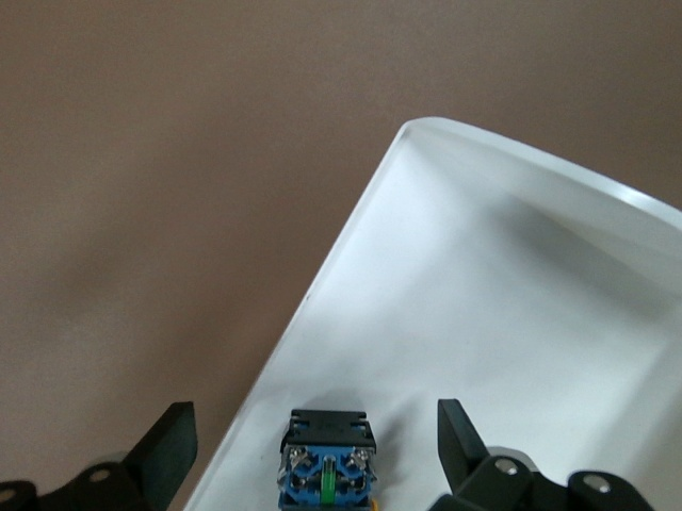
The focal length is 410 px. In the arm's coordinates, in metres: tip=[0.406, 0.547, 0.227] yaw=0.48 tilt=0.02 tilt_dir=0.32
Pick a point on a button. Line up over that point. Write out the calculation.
Button: at (327, 471)
Spot straight below the gripper: (316, 407)
Offset right in the image ≈ 0.005 m
Offset up in the image ≈ -0.015 m
Image right, in the arm's axes = (cos(yaw), sin(yaw)) = (cos(0.48), sin(0.48)) = (0.887, 0.462)
Image up, in the arm's axes = (-sin(yaw), cos(yaw)) = (-0.462, 0.887)
Move = offset right × image right + offset up × image up = 0.005 × (0.887, 0.462) + (-0.015) × (-0.462, 0.887) = (0.011, -0.011) m
Target = tip + move = (0.406, 0.547) + (0.011, -0.011) = (0.417, 0.536) m
Length of the move = √(0.011² + (-0.011)²) = 0.016 m
Lined up before the move (within 0.02 m)? 0.016 < 0.02, so yes
